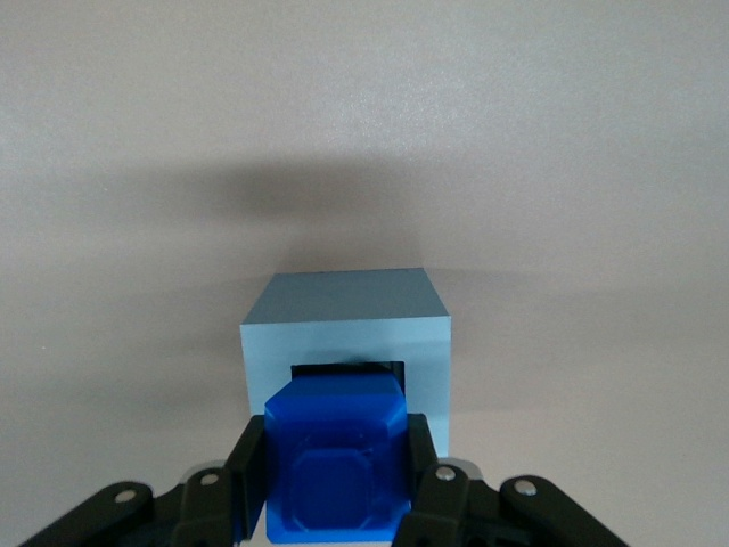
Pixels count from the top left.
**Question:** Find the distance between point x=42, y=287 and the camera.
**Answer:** 25.9 centimeters

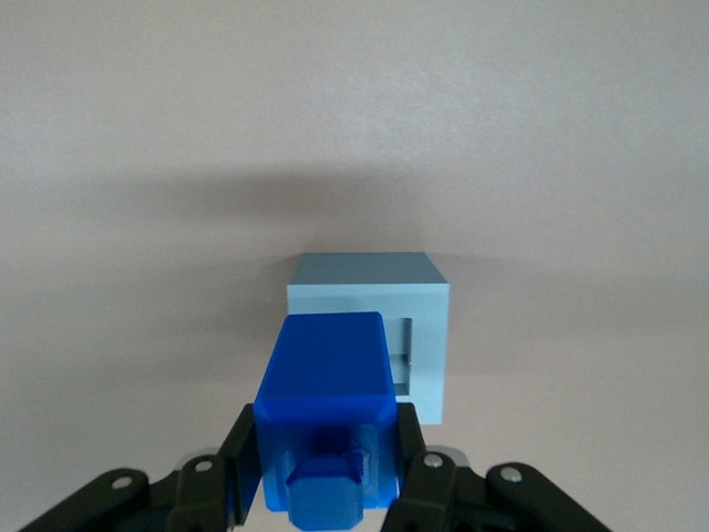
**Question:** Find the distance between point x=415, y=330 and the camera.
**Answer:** 24.2 centimeters

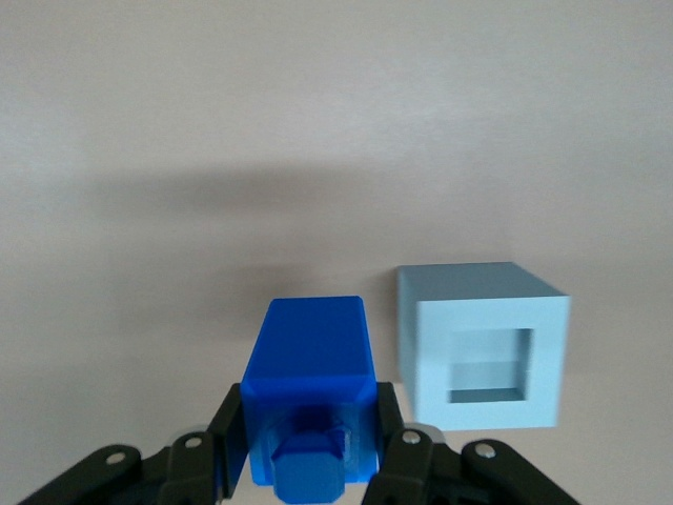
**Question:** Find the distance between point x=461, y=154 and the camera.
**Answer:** 29.7 centimeters

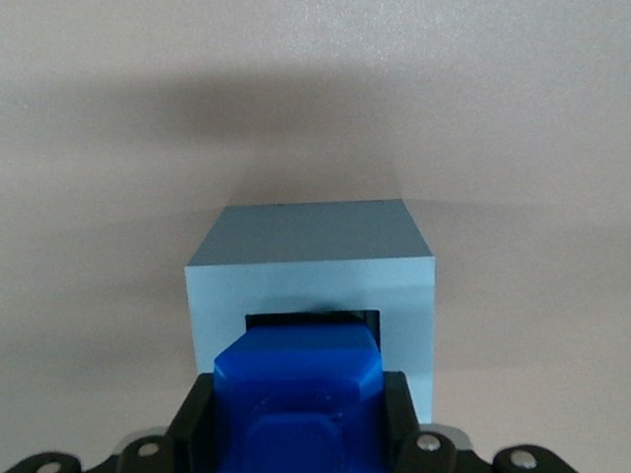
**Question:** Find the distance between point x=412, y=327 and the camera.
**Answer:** 19.4 centimeters

